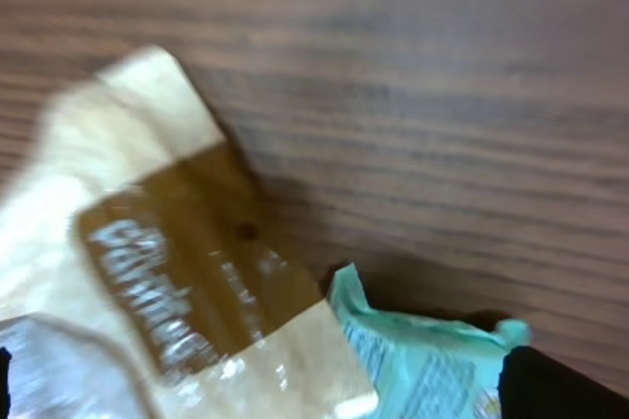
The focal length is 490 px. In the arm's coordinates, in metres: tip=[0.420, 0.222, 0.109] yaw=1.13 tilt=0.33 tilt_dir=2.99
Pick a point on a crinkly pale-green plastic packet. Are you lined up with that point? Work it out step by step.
Crinkly pale-green plastic packet: at (429, 357)
Going straight down, the gripper lands at: (287, 261)
Error right in the image ≈ 0.050 m
Error up in the image ≈ -0.032 m
Image right, in the arm's axes = (cos(yaw), sin(yaw)) = (cos(1.13), sin(1.13)) = (0.427, 0.904)
Image up, in the arm's axes = (-sin(yaw), cos(yaw)) = (-0.904, 0.427)
Move = error right · image right + error up · image up = 0.050 · (0.427, 0.904) + (-0.032) · (-0.904, 0.427) = (0.050, 0.032) m
New position = tip + move = (0.420, 0.222) + (0.050, 0.032) = (0.470, 0.254) m
Distance to move = √(0.050² + 0.032²) = 0.059 m
Lined up (within 0.02 m)? 0.059 ≥ 0.02, so no
